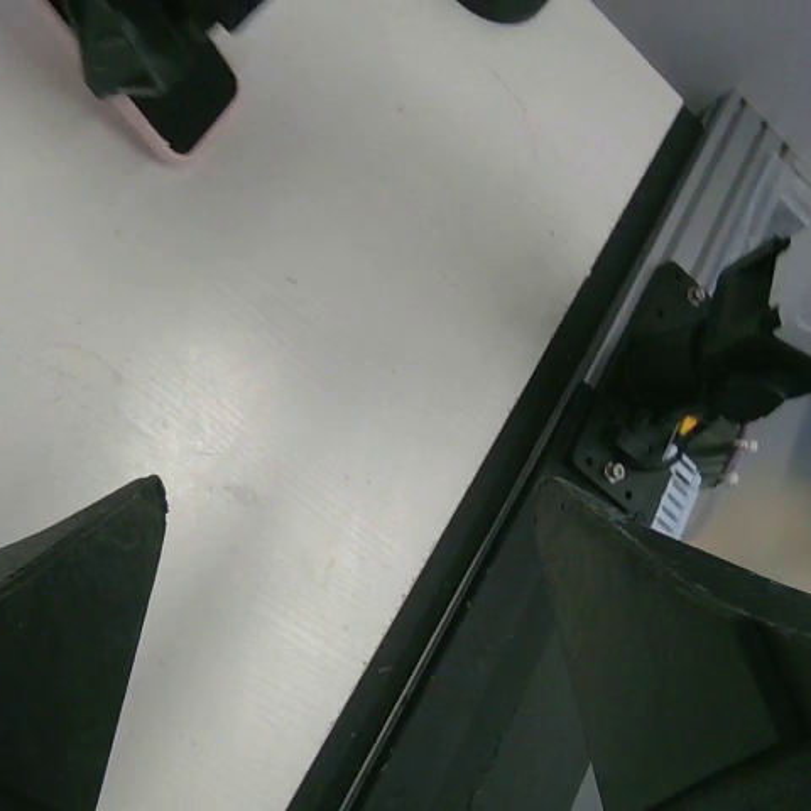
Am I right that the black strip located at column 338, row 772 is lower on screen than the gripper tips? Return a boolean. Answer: True
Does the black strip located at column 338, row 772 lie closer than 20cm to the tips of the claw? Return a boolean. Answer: False
